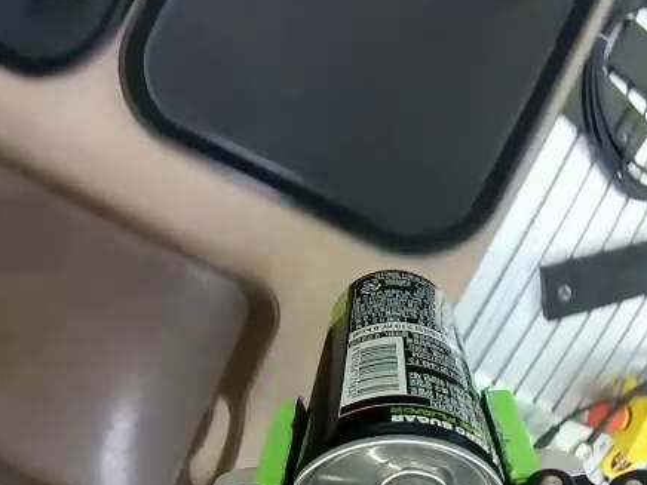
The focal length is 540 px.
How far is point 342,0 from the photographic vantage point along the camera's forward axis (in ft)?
1.040

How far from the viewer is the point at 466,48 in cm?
32.7

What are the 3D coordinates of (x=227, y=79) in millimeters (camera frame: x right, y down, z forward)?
(-62, -103, 327)

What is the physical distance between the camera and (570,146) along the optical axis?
1.621 feet

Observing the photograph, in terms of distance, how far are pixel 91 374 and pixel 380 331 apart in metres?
0.306

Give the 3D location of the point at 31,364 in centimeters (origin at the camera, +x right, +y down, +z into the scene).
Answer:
(-22.8, 9.1, 36.9)

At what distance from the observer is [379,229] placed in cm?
35.2

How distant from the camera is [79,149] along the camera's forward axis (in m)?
0.334

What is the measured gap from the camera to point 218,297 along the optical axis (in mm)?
361

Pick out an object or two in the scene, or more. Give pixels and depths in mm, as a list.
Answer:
- can (402,389): 117 mm

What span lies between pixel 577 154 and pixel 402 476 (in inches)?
18.97

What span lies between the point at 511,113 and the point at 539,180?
19.0 cm

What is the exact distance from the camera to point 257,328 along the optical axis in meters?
0.358

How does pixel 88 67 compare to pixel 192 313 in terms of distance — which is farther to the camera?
pixel 192 313

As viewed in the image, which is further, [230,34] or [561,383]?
[561,383]

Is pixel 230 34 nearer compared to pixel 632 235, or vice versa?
pixel 230 34

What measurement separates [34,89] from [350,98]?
0.216 m

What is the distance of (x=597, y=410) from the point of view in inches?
21.19
